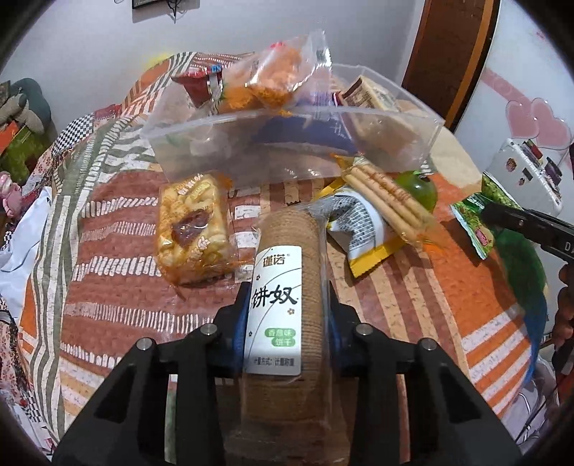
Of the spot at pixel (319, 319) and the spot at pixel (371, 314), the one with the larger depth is the spot at pixel (371, 314).
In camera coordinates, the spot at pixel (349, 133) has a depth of 6.0 in.
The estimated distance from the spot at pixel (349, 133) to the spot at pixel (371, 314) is 5.1 in.
